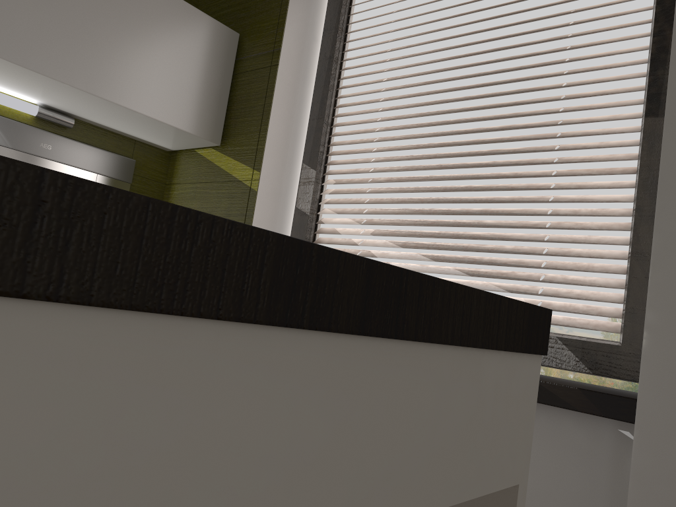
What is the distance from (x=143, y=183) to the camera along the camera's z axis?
2.28 metres

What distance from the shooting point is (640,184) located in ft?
4.50

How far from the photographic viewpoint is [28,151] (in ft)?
6.36

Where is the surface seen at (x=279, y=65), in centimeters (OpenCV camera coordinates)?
(-20, -66, 204)

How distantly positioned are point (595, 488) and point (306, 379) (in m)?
1.05

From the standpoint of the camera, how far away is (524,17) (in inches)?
453

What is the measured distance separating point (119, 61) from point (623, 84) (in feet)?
40.1

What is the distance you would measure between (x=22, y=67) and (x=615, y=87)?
12.4 m

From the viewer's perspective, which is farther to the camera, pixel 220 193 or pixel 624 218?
pixel 624 218

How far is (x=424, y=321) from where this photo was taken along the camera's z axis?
0.46m

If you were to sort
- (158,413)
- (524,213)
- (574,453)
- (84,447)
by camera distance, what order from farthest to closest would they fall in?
(524,213), (574,453), (158,413), (84,447)

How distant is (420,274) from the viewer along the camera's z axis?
454 millimetres

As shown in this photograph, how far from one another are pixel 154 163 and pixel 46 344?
219cm

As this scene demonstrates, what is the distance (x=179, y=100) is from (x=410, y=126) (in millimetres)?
793

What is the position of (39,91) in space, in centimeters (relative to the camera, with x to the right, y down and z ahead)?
(-92, -50, 182)

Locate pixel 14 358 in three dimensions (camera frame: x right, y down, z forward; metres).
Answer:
(-0.13, 0.04, 0.24)

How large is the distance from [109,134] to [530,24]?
1119 cm

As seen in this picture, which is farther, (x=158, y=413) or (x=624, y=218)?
(x=624, y=218)

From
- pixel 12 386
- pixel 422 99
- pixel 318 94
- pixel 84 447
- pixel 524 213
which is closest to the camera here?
pixel 12 386

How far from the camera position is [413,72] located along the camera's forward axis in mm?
10985

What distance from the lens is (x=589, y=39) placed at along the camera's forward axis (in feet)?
38.5

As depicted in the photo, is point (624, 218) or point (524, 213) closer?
point (524, 213)

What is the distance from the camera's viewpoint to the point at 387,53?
35.8 feet
